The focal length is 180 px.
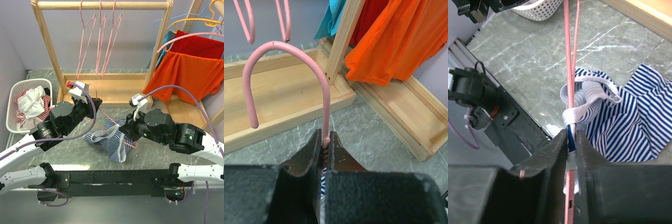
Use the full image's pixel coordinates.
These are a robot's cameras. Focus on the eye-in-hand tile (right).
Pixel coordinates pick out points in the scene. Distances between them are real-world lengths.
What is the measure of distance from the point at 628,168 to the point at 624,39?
1.629ft

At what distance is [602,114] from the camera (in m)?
0.387

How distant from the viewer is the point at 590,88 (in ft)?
1.013

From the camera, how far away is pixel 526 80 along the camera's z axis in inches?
21.34

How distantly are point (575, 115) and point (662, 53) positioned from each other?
38.8 centimetres

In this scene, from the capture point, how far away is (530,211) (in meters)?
0.062

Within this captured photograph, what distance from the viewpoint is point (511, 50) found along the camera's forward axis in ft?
1.925

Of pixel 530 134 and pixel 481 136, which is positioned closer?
pixel 530 134

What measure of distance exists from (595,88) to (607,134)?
128mm

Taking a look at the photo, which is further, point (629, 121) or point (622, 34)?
point (622, 34)

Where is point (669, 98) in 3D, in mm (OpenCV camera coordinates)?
(225, -27, 356)

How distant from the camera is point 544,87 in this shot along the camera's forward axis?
51.5cm

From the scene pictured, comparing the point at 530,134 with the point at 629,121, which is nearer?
the point at 629,121

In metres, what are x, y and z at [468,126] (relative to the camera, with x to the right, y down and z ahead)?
(-0.269, 0.042, 0.567)

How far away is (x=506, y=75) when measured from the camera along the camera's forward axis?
57.2 centimetres

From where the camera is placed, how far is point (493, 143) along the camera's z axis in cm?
52.9

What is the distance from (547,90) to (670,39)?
13.16 inches
